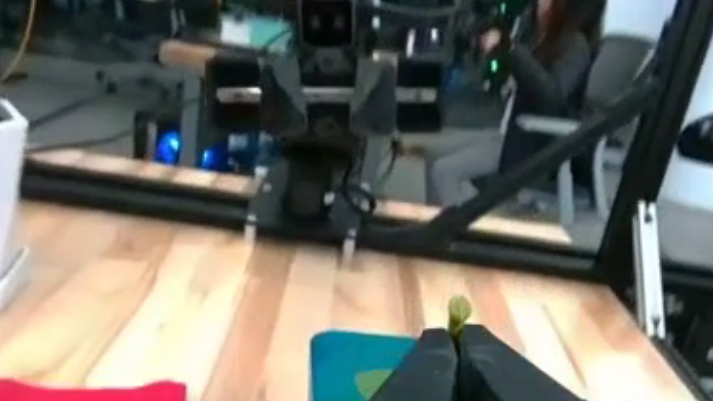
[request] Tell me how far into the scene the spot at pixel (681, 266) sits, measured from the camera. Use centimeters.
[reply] Approx. 76.2 centimeters
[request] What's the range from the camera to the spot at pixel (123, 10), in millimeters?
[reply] Approx. 4184 millimeters
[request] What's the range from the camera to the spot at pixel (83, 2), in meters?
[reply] Approx. 4.188 meters
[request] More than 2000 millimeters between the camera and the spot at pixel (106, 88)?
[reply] Yes
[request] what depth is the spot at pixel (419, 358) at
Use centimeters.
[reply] Approx. 8.9 centimeters
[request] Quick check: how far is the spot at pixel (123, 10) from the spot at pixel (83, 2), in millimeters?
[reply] Approx. 259 millimeters
